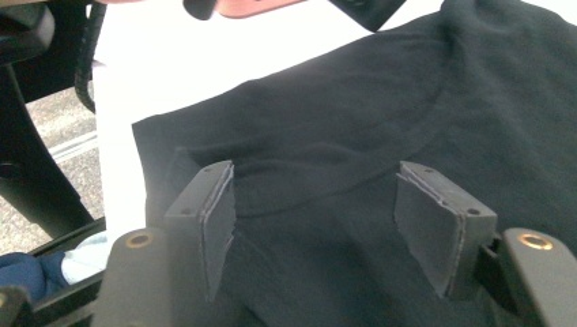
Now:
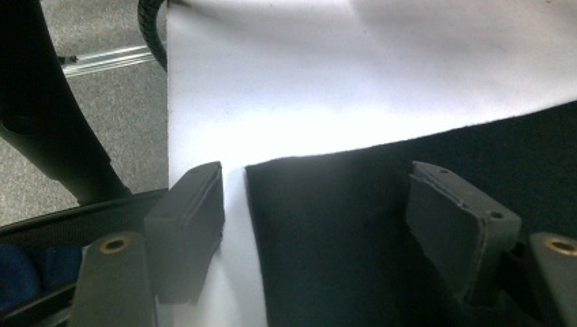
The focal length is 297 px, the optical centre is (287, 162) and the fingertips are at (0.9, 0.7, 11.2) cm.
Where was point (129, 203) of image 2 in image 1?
[97, 226]
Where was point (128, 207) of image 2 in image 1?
[97, 228]
